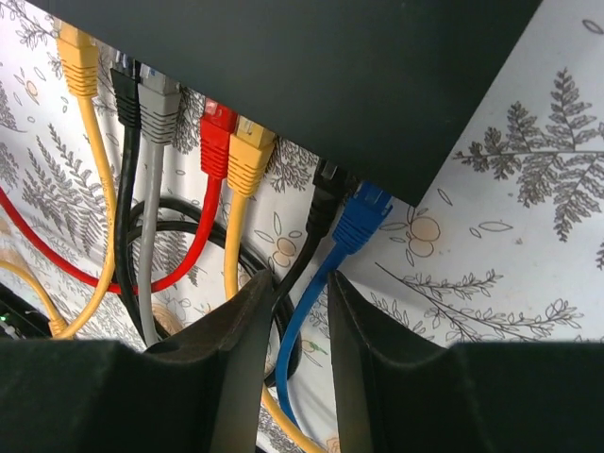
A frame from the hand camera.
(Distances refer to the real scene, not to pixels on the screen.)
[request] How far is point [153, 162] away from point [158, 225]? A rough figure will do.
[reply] My estimate is 0.04 metres.
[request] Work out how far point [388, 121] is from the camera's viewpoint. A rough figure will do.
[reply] About 0.09 metres.
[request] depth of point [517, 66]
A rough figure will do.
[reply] 0.10 metres, roughly.
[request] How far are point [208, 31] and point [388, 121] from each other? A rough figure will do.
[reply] It comes to 0.06 metres.
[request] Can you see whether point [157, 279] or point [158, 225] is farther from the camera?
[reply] Point [157, 279] is more distant.
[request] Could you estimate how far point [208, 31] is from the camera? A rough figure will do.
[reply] Around 0.10 metres.
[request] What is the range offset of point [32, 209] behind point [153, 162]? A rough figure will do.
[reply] It's 0.11 metres deeper.
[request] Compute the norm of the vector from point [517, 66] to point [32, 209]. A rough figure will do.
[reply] Straight line: 0.30 metres.
